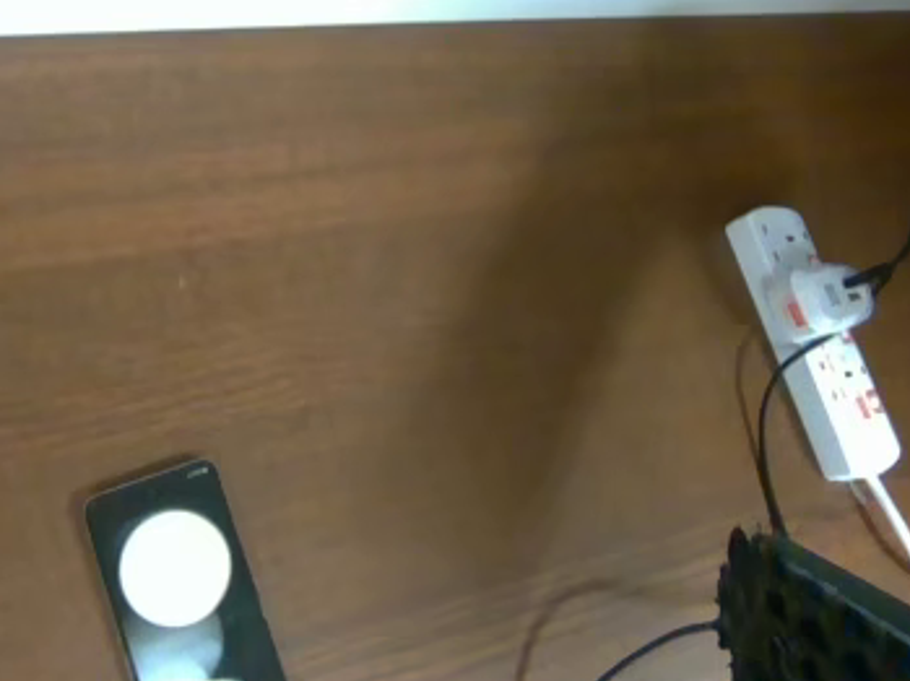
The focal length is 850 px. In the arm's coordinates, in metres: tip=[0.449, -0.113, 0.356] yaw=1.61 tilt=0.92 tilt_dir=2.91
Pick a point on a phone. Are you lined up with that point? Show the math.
Phone: pixel (204, 664)
Going straight down, the gripper lands at: (93, 627)
Gap right in the picture ≈ 0.055 m
Gap up in the picture ≈ -0.016 m
Picture right, in the arm's axes = (cos(yaw), sin(yaw)) = (cos(1.61), sin(1.61)) = (-0.039, 0.999)
Picture up, in the arm's axes = (-sin(yaw), cos(yaw)) = (-0.999, -0.039)
Move = gap right × picture right + gap up × picture up = 0.055 × (-0.039, 0.999) + (-0.016) × (-0.999, -0.039) = (0.014, 0.056) m
Goal = tip + move = (0.449, -0.113) + (0.014, 0.056) = (0.463, -0.057) m
Distance to move = √(0.014² + 0.056²) = 0.058 m
Lined up (within 0.02 m)? 0.058 ≥ 0.02, so no
